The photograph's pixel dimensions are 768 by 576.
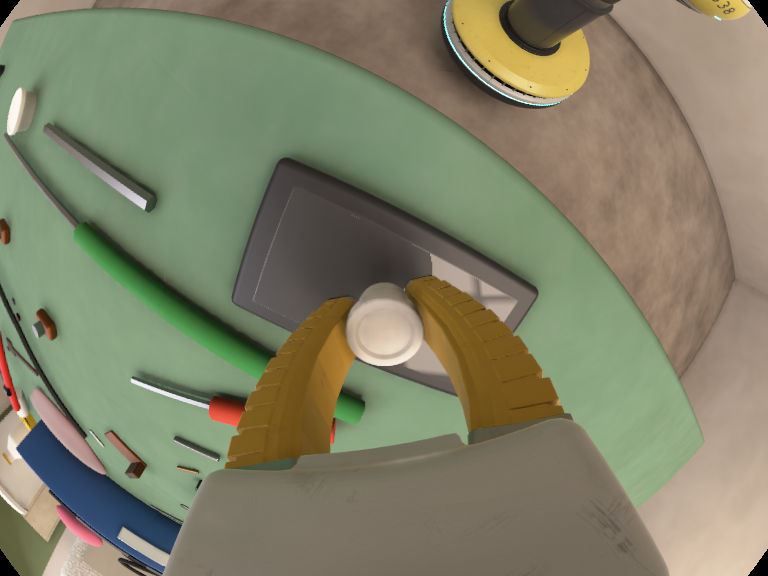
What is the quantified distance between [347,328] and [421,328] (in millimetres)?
37

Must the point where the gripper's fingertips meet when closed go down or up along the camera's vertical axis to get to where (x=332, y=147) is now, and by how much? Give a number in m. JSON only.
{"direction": "up", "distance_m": 0.109}

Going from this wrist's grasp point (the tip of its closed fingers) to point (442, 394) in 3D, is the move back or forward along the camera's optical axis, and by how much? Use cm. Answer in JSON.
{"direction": "forward", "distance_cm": 7.9}

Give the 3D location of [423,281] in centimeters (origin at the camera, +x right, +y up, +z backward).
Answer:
(2.2, 0.4, -15.4)

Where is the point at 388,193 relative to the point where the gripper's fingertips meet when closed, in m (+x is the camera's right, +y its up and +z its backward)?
(0.003, 0.078, -0.016)

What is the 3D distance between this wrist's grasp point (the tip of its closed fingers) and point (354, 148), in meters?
0.11

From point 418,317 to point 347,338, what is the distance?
0.04 meters

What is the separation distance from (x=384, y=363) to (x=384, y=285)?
0.145 feet

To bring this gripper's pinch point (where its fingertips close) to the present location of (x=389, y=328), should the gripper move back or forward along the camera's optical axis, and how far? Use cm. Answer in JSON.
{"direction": "back", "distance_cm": 2.8}

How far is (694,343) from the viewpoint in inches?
48.35

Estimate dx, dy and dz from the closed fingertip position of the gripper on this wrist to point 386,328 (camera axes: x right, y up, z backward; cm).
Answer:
(0.1, -0.7, 2.8)

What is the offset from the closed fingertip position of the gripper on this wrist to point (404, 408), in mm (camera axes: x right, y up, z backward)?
(19, -102, -84)

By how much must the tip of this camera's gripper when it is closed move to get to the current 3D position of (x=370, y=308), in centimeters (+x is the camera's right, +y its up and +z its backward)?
(-0.7, 0.4, 3.4)

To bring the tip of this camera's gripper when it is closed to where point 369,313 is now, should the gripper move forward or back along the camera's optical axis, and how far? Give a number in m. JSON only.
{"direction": "back", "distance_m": 0.032}

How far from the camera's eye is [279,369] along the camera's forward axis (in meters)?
0.10

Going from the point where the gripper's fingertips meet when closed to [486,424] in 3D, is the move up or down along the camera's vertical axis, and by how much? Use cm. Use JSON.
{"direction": "down", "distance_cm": 1.9}

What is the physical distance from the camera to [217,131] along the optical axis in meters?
0.16

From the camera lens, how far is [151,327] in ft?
0.71

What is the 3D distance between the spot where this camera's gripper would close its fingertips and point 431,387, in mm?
101

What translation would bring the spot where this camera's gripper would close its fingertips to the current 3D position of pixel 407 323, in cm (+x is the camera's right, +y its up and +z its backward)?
(1.1, -0.4, 2.9)
